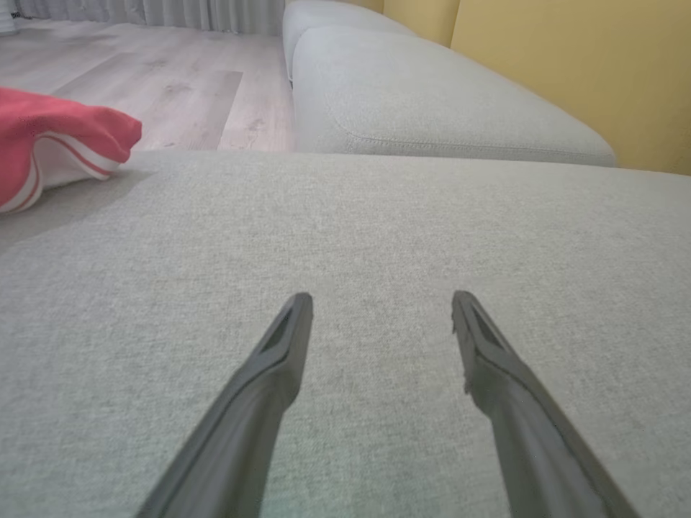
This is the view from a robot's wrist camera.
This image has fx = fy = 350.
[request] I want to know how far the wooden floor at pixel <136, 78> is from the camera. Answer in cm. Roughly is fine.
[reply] 181 cm from the camera.
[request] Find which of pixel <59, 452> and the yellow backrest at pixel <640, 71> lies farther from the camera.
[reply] It's the yellow backrest at pixel <640, 71>.
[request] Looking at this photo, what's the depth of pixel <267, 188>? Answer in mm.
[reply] 274 mm from the camera.
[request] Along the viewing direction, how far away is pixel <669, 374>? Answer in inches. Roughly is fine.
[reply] The depth is 6 in.
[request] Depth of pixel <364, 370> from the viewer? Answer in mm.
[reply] About 152 mm.
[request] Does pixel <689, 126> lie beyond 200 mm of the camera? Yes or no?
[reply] yes
